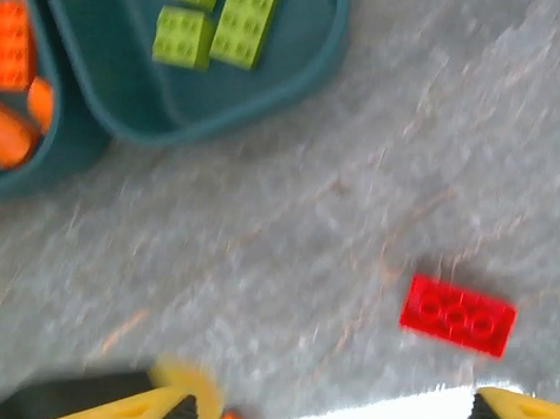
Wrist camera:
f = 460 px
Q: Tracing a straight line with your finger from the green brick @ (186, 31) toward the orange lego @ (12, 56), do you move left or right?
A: left
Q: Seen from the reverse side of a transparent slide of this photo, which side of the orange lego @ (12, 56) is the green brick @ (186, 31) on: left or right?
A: left
